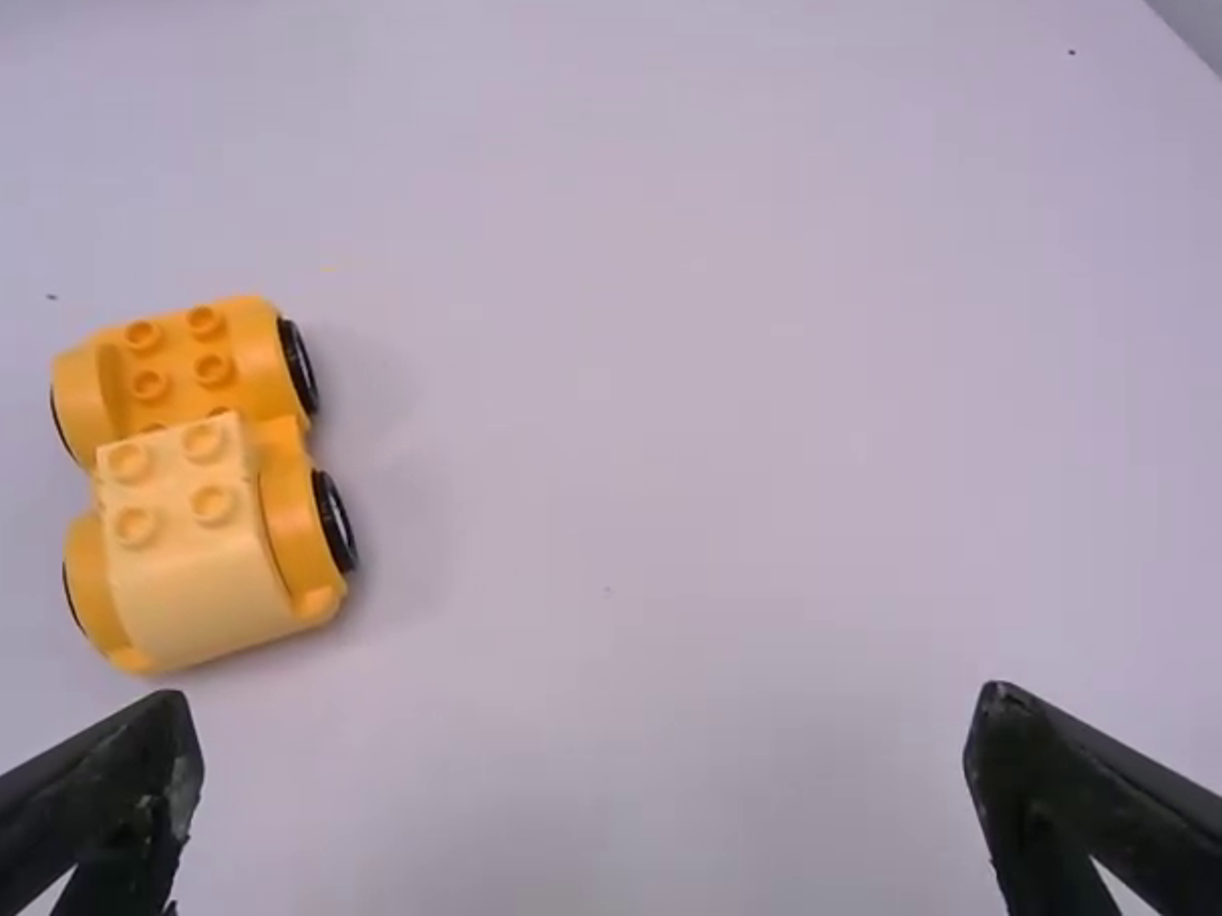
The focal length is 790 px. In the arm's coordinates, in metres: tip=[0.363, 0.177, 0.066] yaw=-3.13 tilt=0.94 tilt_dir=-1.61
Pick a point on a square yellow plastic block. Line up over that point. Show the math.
Square yellow plastic block: pixel (196, 584)
Going straight down, the gripper lands at: (558, 793)
Offset right in the picture ≈ -0.079 m
Offset up in the picture ≈ 0.038 m
Picture right, in the arm's axes = (cos(yaw), sin(yaw)) = (cos(-3.13), sin(-3.13)) = (-1.000, -0.012)
Picture up, in the arm's axes = (-sin(yaw), cos(yaw)) = (0.012, -1.000)
Move = offset right * picture right + offset up * picture up = -0.079 * (-1.000, -0.012) + 0.038 * (0.012, -1.000) = (0.079, -0.037) m
Goal = tip + move = (0.363, 0.177) + (0.079, -0.037) = (0.442, 0.140) m
Distance to move = sqrt(0.079^2 + (-0.037)^2) = 0.087 m
Lined up to begin with (within 0.02 m)? 0.087 >= 0.02, so no
